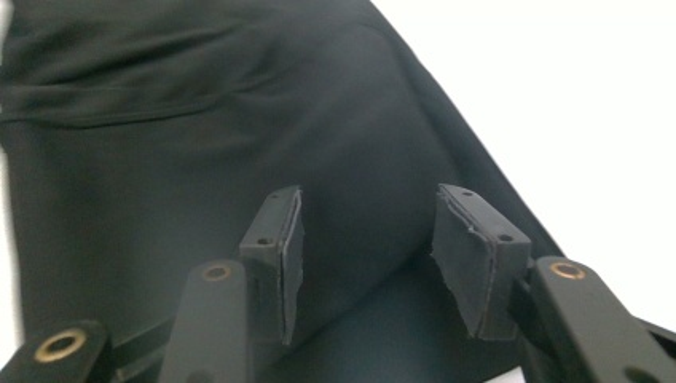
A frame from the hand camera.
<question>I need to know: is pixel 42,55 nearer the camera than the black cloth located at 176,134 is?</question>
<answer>no</answer>
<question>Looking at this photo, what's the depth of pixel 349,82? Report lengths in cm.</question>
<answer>18.2</answer>
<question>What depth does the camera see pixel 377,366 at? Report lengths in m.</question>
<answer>0.107</answer>
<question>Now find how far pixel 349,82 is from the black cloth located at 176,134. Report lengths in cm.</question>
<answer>9.2</answer>
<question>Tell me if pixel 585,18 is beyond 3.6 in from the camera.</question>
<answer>yes</answer>
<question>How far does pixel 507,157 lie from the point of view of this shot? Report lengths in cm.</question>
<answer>14.9</answer>
